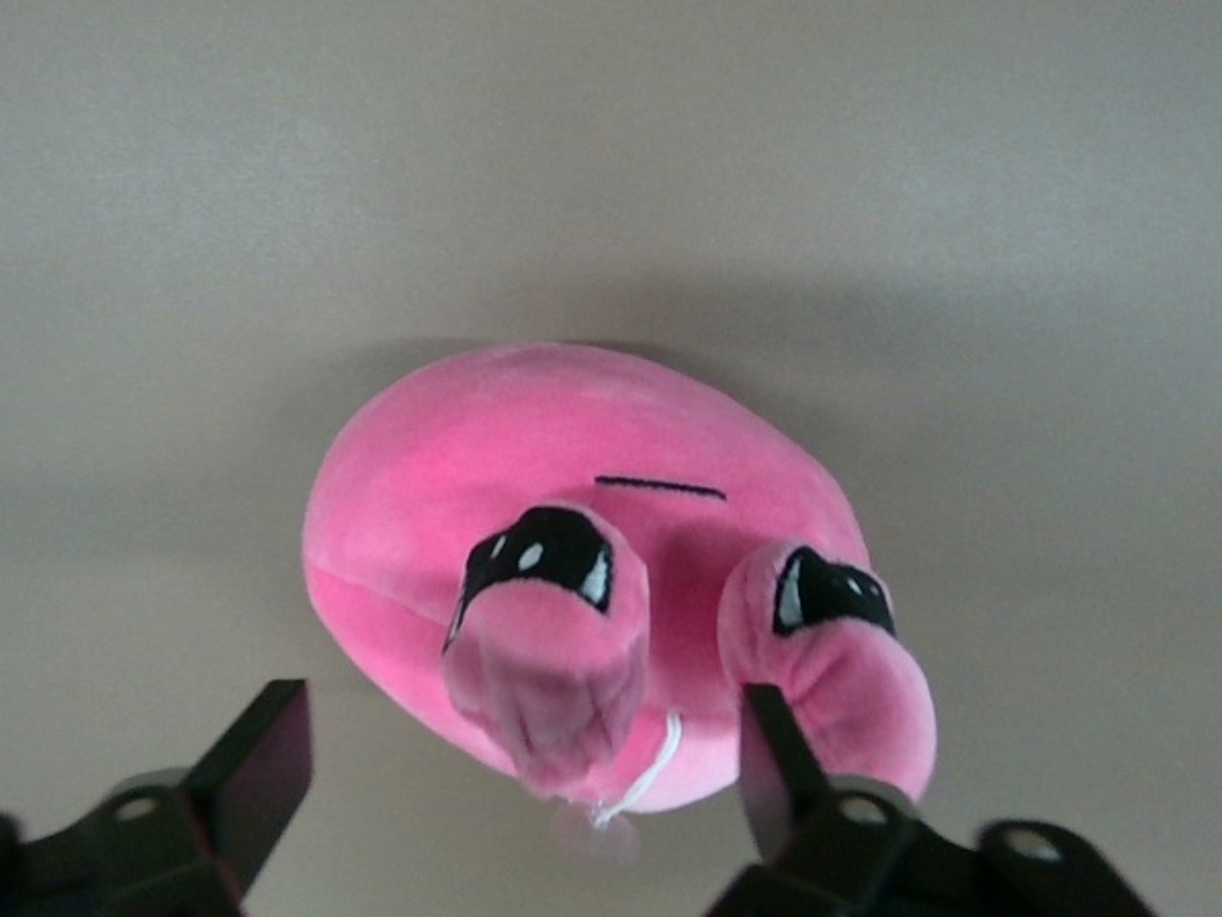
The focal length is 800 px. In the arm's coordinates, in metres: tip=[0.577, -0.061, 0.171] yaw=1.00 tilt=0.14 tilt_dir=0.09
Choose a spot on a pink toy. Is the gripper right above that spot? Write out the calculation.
Pink toy: at (568, 529)
Spot straight below the gripper: (523, 730)
Gap right in the image ≈ 0.011 m
Gap up in the image ≈ 0.036 m
Image right, in the arm's axes = (cos(yaw), sin(yaw)) = (cos(1.00), sin(1.00)) = (0.540, 0.841)
Image up, in the arm's axes = (-sin(yaw), cos(yaw)) = (-0.841, 0.540)
Move = gap right × image right + gap up × image up = 0.011 × (0.540, 0.841) + 0.036 × (-0.841, 0.540) = (-0.024, 0.029) m
New position = tip + move = (0.577, -0.061) + (-0.024, 0.029) = (0.553, -0.032) m
Distance to move = √((-0.024)² + 0.029²) = 0.038 m
Lined up (within 0.02 m)? 0.038 ≥ 0.02, so no
